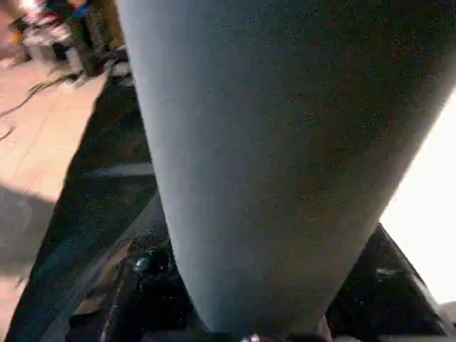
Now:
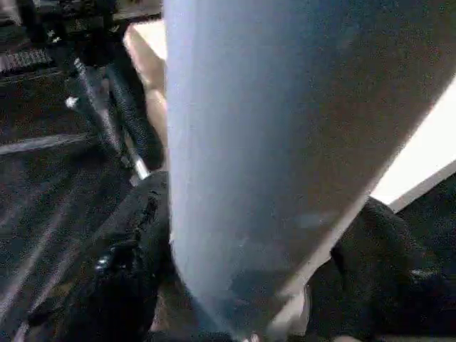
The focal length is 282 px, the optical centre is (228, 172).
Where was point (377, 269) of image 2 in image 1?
on the gripper
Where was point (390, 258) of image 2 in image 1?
on the gripper
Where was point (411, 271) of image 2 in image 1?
on the gripper
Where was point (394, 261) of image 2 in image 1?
on the gripper
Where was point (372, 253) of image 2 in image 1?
on the gripper
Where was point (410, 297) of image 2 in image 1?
on the gripper
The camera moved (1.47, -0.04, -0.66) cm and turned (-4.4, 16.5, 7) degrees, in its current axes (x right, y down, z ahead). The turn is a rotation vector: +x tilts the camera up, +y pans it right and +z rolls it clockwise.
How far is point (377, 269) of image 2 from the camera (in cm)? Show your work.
In image 1: it moves with the camera, so can't triangulate
Estimated depth ≈ 7.1 cm
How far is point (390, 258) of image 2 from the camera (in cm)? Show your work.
In image 1: it moves with the camera, so can't triangulate
Estimated depth ≈ 7.0 cm
